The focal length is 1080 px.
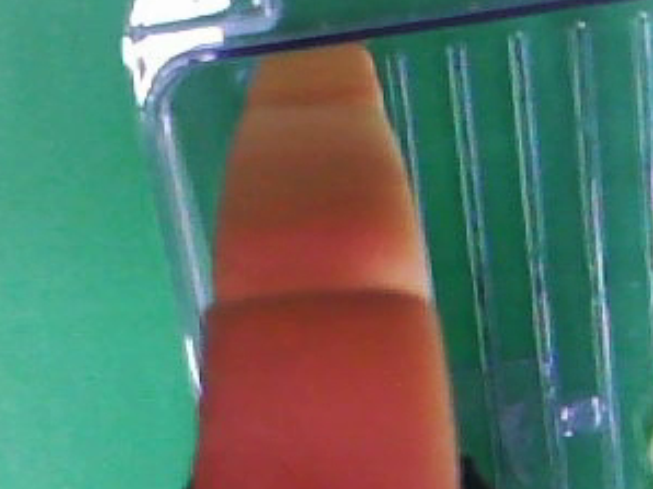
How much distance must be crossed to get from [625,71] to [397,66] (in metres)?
0.041

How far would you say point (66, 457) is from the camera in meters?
0.214

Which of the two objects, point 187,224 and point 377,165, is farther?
point 187,224

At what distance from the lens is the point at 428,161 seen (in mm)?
199

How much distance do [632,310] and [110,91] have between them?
0.106 metres

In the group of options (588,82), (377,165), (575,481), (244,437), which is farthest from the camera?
(575,481)

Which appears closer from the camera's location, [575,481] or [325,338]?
[325,338]

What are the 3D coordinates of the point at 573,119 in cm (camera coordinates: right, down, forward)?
(4.5, -2.3, 19.8)

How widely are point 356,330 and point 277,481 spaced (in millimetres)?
12

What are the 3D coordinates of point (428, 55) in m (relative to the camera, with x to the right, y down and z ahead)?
(0.018, -0.034, 0.194)

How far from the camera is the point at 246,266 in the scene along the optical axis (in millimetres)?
85

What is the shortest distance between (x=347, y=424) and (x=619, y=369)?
5.89 inches

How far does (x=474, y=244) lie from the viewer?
0.204 meters

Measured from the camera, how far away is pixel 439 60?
0.638 ft

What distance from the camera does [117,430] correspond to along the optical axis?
0.698ft

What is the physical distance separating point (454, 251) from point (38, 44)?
8.5 cm

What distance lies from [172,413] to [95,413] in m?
0.015

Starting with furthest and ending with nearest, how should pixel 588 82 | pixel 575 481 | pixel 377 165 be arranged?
pixel 575 481 > pixel 588 82 > pixel 377 165

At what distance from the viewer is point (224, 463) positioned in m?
0.072

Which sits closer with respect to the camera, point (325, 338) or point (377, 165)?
point (325, 338)

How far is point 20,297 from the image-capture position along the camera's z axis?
0.204 metres

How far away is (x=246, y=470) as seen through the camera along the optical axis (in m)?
0.072

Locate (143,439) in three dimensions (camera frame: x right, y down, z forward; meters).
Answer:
(-0.036, 0.039, 0.213)
